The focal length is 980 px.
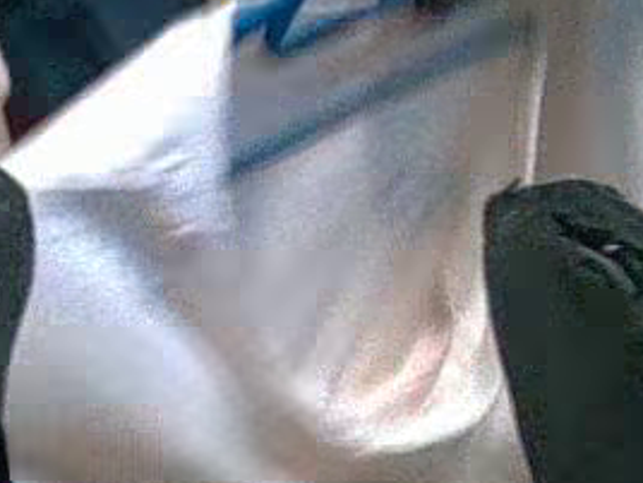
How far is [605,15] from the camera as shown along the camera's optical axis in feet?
1.21

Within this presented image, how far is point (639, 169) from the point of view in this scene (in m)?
0.42

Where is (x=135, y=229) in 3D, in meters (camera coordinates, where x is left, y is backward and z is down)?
(0.051, -0.261, -0.003)

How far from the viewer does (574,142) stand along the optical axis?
40.5 cm

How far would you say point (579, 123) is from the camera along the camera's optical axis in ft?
1.31

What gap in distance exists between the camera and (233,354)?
0.30 meters

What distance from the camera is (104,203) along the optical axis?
0.25 meters

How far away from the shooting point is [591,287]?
8.4cm

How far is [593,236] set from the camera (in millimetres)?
86

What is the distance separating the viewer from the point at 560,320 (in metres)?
0.09
